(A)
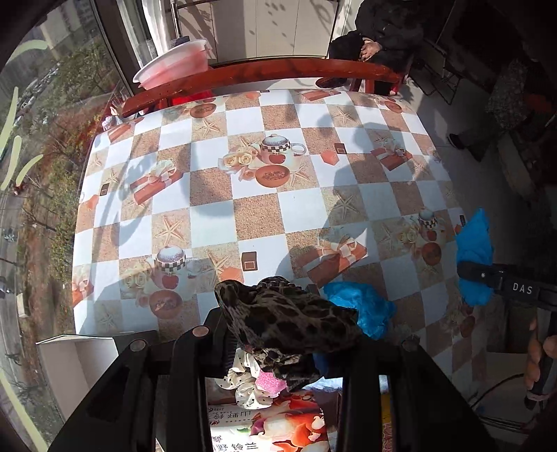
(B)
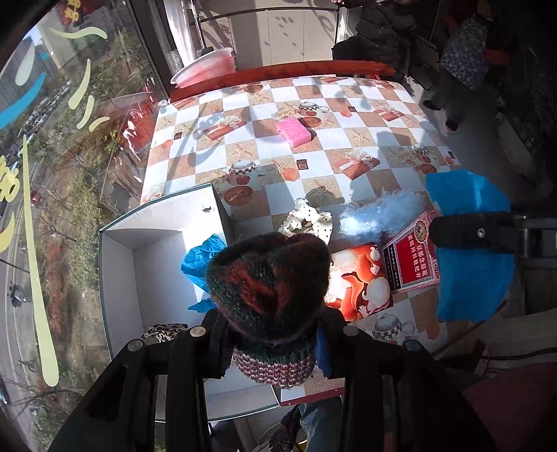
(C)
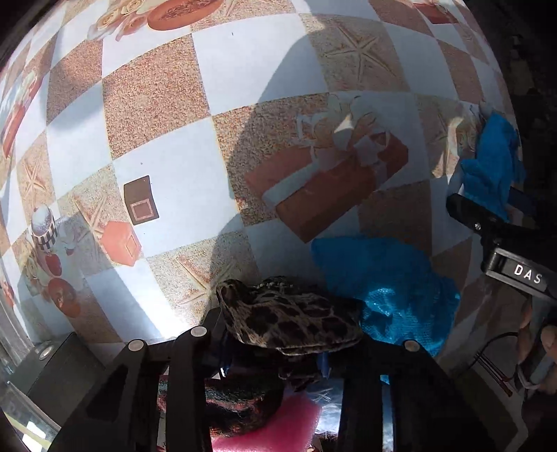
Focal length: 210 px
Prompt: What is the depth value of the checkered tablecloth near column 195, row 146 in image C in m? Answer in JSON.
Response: {"estimate_m": 0.099}

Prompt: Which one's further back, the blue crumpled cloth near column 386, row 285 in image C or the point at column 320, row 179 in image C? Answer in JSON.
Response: {"estimate": "point at column 320, row 179 in image C"}

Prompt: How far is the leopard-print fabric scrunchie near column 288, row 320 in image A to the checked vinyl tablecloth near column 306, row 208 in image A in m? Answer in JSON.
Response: {"estimate_m": 0.253}

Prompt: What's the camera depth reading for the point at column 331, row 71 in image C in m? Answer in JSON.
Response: {"estimate_m": 0.092}

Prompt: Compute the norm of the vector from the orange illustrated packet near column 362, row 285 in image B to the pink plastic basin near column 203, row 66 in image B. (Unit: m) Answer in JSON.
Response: {"estimate_m": 1.119}

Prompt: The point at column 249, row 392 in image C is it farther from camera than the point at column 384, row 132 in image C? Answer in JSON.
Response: {"estimate": false}

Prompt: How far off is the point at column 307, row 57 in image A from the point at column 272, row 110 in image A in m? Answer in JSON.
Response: {"estimate_m": 1.518}

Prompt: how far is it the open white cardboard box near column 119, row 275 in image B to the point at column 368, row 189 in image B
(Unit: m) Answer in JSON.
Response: {"estimate_m": 0.459}

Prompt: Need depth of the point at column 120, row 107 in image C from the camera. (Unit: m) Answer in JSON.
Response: {"estimate_m": 0.084}

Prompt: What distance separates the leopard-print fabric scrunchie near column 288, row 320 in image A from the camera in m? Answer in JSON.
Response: {"estimate_m": 0.064}

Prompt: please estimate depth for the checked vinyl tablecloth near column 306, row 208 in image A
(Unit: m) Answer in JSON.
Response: {"estimate_m": 0.304}

